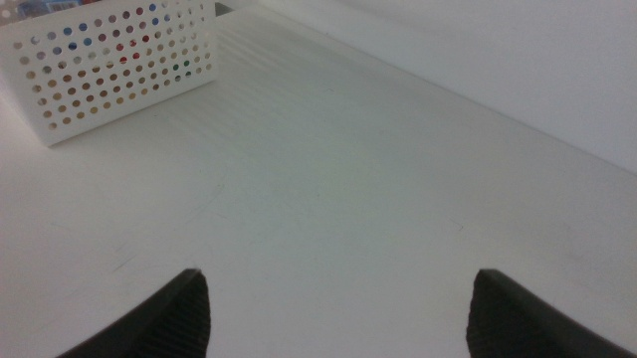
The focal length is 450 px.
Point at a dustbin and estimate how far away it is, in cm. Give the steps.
Position in the image: (109, 69)
Edge pixels: (12, 89), (214, 35)
Apparent size = sqrt((214 - 12)^2 + (89 - 35)^2) = 209 px
Actual size: about 24.5 cm
Distance from the camera = focal length * actual size / apparent size = 450 * 24.5 / 209 = 52.8 cm
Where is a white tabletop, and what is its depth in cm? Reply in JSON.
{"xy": [338, 199], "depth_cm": 48.1}
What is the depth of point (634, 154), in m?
0.516
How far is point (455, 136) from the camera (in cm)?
56.3
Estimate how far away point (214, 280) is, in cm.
40.4
